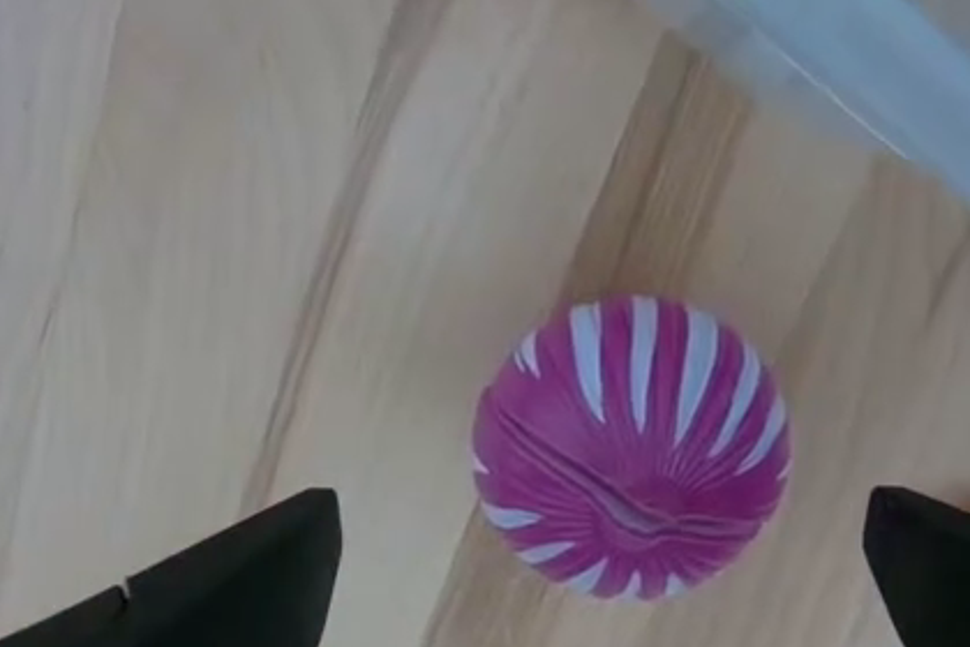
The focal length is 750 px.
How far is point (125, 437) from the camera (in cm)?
16.0
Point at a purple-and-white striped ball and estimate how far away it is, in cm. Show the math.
Position in the image: (631, 421)
Edge pixels: (541, 571), (721, 324)
Span in the image = sqrt((721 - 541)**2 + (571 - 324)**2) = 306 px
Actual span ~ 5.3 cm
Distance from the camera = focal length * actual span / span in the image = 750 * 5.3 / 306 = 13.0 cm
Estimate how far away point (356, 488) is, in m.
0.164
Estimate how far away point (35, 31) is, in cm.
13.8
